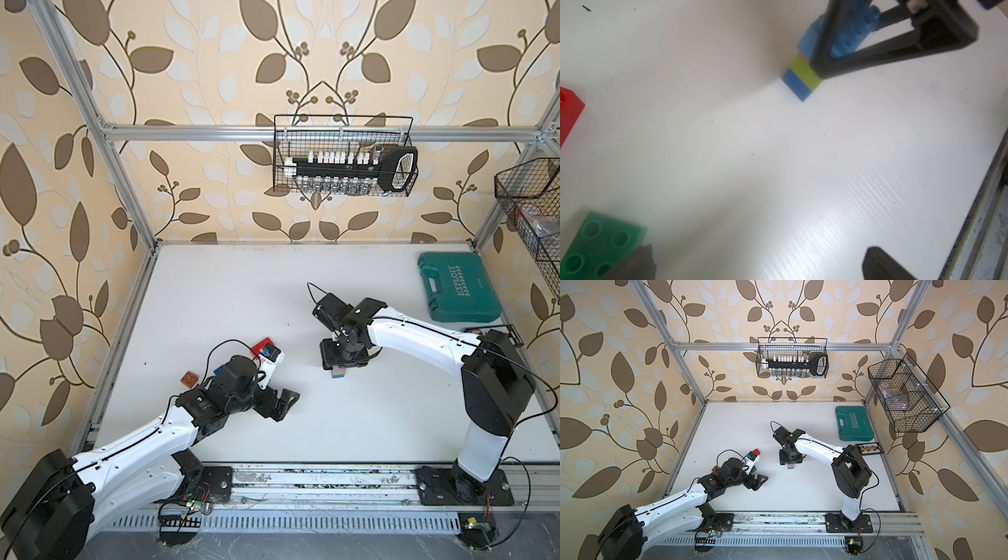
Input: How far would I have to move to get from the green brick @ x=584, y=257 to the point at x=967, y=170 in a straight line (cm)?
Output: 36.7 cm.
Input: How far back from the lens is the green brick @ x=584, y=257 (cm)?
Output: 10.5 cm.
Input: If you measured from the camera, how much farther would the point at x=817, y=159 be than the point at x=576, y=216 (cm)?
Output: 8.3 cm.
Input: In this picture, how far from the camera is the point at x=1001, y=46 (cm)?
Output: 42.1 cm.
